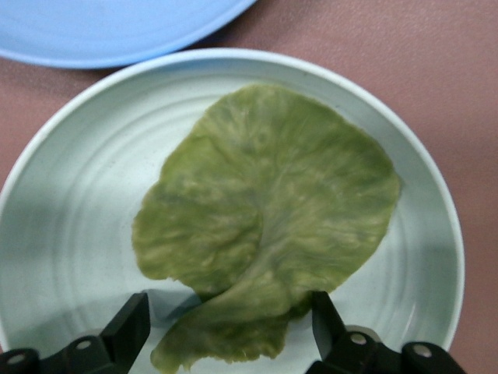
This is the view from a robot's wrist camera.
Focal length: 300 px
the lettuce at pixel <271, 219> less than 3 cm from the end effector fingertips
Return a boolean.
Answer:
false
